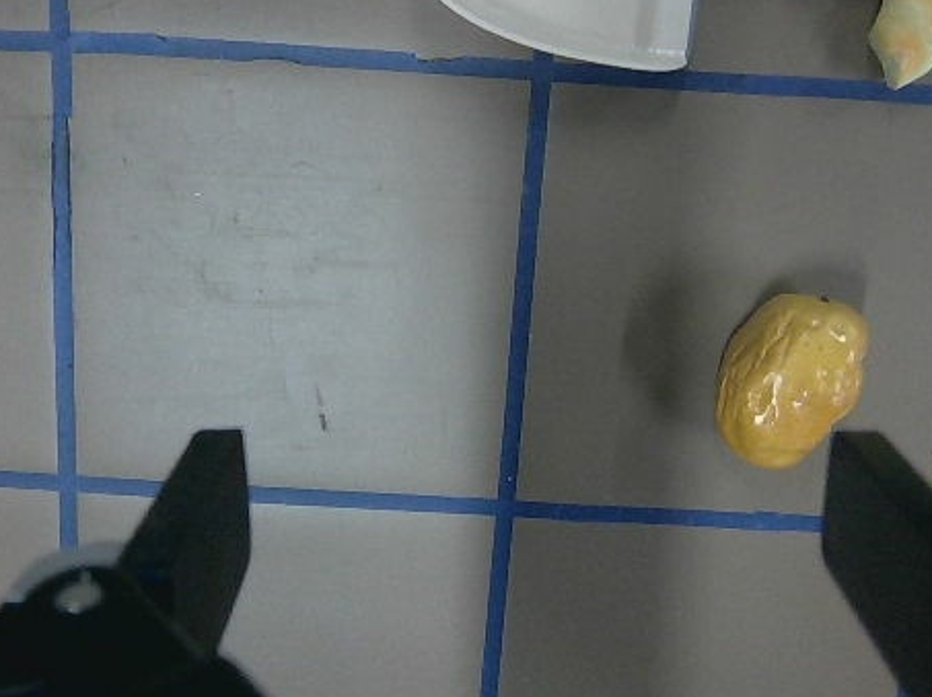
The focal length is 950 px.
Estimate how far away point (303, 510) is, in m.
0.502
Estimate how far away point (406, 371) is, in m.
0.495
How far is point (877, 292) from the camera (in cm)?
49.4
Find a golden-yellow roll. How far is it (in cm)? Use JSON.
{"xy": [795, 381], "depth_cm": 45.7}
